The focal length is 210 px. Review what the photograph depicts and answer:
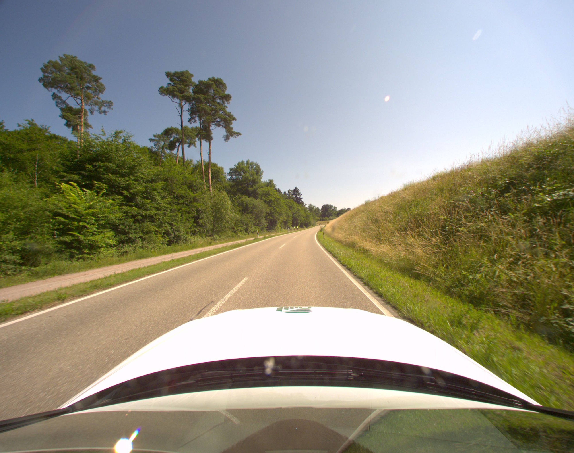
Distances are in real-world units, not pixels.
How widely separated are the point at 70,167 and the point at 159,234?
7606mm

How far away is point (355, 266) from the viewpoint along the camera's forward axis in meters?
7.44

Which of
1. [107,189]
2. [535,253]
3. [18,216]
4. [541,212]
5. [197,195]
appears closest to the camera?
[535,253]

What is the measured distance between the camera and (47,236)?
1080 centimetres

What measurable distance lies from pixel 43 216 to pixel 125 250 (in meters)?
5.14

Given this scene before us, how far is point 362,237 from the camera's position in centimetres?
1535

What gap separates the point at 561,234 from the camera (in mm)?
4428

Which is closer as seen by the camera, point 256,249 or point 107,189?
point 256,249

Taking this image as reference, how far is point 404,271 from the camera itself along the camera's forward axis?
23.3 ft

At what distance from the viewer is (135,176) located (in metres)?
18.5

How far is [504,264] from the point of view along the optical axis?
15.4ft

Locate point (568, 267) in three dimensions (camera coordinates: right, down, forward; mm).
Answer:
(4855, 728, 3757)

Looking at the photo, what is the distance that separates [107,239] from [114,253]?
3.25 ft

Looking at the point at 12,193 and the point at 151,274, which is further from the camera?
the point at 12,193

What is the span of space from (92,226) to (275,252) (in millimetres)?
11304

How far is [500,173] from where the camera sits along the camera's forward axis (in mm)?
8799

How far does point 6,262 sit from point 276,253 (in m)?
12.8

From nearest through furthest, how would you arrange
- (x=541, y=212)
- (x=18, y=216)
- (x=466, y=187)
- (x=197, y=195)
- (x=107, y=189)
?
(x=541, y=212)
(x=466, y=187)
(x=18, y=216)
(x=107, y=189)
(x=197, y=195)

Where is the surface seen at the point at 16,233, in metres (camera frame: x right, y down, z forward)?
(-13.83, 0.43, 10.82)

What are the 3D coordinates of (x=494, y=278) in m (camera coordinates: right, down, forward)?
(4.14, 1.06, 4.36)

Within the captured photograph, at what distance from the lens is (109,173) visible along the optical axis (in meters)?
17.1

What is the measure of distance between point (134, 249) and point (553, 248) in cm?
2073

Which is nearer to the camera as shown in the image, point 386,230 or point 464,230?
point 464,230
